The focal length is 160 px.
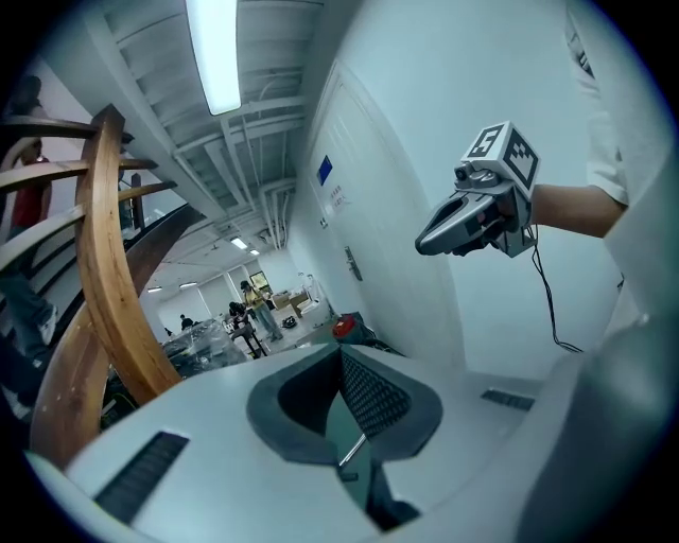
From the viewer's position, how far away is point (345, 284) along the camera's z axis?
2012 millimetres

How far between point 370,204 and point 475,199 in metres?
0.843

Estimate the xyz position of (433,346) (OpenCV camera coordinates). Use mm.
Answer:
(643, 538, 953)

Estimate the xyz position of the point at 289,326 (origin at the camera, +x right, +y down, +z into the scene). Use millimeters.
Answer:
(-1450, 1625, 4259)

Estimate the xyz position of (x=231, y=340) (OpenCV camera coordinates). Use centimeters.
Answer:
(-100.9, 67.3, 124.5)

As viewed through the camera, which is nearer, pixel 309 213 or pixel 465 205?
pixel 465 205

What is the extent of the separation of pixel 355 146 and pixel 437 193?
553mm

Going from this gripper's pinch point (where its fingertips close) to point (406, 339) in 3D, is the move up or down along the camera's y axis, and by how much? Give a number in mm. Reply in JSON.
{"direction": "down", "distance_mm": 552}

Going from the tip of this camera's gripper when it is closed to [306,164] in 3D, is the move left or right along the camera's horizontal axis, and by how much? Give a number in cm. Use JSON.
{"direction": "left", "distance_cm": 36.1}

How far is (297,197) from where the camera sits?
2.261 metres

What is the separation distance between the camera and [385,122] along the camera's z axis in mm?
553

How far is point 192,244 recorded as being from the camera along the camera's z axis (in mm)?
2475

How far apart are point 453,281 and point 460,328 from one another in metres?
0.281

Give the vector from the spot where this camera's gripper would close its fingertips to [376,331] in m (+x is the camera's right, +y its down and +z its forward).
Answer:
(0.408, 0.680, 1.661)

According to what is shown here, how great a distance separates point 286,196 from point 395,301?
2233 mm

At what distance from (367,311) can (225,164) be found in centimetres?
209.0

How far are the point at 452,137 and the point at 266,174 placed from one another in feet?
7.329

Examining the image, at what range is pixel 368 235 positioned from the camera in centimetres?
109.5

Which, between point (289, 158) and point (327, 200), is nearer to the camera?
point (327, 200)

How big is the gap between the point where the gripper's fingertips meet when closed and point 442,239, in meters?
0.147

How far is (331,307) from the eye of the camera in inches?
146.58

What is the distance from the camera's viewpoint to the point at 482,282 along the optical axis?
523 mm

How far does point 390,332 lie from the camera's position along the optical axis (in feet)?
4.731

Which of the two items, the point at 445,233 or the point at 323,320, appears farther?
the point at 323,320

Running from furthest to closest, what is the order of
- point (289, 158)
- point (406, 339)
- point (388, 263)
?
point (289, 158), point (406, 339), point (388, 263)

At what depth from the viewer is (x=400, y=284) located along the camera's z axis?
102.1 cm

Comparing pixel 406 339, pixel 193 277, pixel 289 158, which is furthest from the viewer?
pixel 193 277
